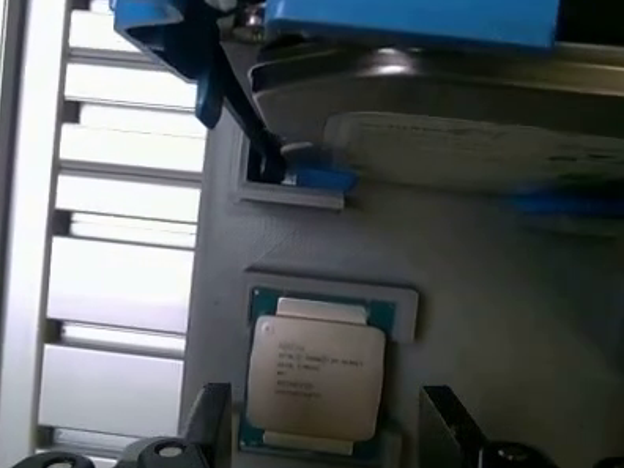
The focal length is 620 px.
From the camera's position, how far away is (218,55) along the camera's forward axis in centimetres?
7.8

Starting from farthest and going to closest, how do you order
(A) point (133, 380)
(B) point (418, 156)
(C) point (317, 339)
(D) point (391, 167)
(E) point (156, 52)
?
(A) point (133, 380) > (C) point (317, 339) > (D) point (391, 167) > (B) point (418, 156) > (E) point (156, 52)

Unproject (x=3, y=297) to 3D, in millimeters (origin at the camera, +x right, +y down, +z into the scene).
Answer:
(-111, 23, 217)

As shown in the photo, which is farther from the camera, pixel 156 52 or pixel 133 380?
pixel 133 380

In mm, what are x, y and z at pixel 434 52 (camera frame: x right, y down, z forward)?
(12, -18, 62)

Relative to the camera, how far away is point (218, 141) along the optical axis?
0.206 m

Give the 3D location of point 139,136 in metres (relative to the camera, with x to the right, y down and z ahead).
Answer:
(-0.060, -0.034, 0.213)

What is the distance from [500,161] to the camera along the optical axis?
4.93 inches

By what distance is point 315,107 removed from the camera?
88 millimetres

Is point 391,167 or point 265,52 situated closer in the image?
point 265,52

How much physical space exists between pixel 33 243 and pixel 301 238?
0.314ft

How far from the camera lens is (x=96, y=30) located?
21.1 centimetres

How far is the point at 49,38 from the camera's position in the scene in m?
0.211

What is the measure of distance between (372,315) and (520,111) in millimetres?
128

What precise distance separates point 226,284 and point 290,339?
30 mm

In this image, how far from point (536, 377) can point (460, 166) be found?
10.4 cm

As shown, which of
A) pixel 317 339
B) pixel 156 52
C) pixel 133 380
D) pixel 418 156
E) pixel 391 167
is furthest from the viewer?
pixel 133 380

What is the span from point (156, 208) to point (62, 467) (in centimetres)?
12.6

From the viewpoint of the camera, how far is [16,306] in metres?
0.216

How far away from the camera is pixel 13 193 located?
8.46 inches

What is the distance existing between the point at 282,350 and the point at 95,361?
0.072 m

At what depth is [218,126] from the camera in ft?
0.677
